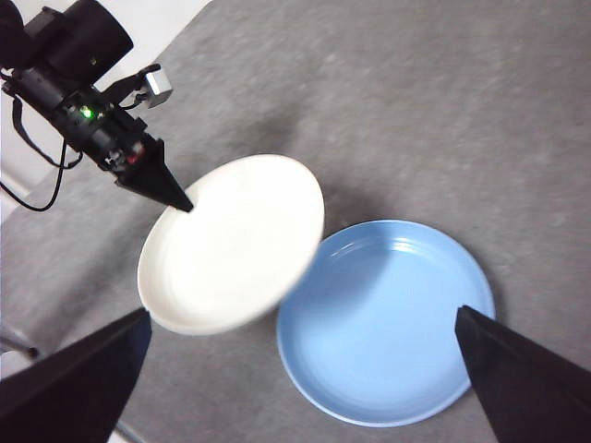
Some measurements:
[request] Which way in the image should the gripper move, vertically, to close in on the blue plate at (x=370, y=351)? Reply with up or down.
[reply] down
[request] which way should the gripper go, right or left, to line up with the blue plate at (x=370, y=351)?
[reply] right
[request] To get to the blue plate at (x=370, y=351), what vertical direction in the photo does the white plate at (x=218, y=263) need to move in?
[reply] down
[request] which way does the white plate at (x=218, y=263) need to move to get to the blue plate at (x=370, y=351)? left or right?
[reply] right
